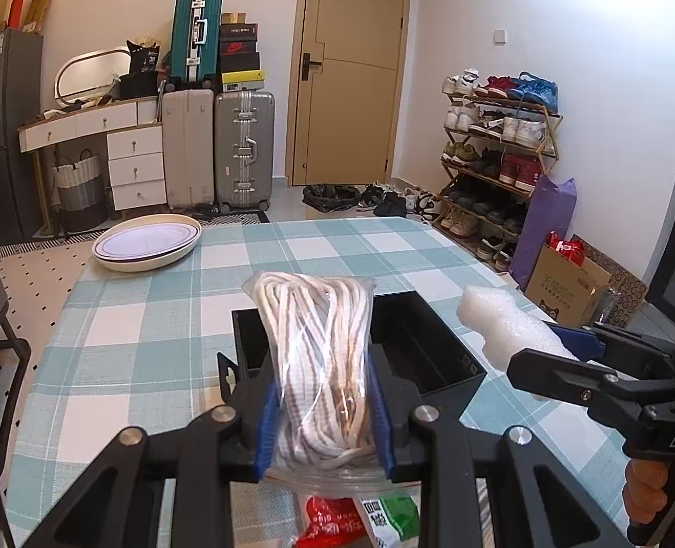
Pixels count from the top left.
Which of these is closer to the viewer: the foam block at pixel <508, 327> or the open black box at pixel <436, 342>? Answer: The foam block
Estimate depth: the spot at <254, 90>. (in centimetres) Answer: Approx. 159.0 centimetres
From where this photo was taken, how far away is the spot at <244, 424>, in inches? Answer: Approx. 3.0 inches
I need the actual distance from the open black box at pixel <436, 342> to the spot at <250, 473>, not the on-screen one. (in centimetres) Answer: Approx. 23.4 centimetres
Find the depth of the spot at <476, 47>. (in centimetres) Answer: Approx. 150.9 centimetres
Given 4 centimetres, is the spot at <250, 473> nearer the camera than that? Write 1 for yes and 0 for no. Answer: 0
